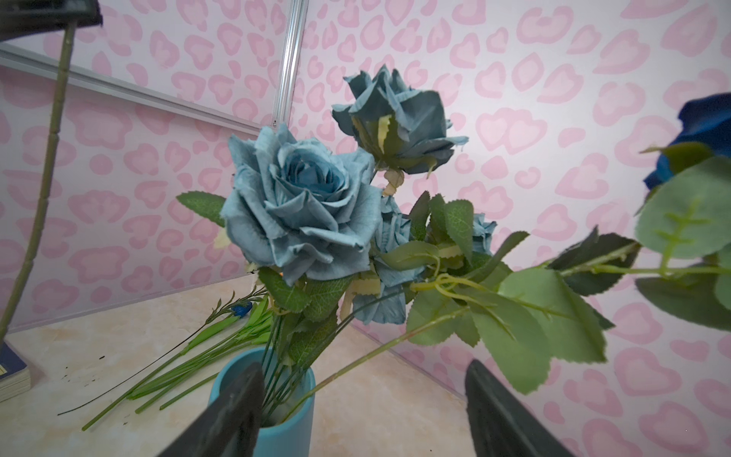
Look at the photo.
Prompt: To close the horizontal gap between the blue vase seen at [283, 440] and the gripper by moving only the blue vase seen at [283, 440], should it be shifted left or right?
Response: right

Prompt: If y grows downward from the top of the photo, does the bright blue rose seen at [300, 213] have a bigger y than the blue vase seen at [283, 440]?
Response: no

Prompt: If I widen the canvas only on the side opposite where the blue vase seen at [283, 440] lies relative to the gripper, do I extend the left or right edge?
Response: right

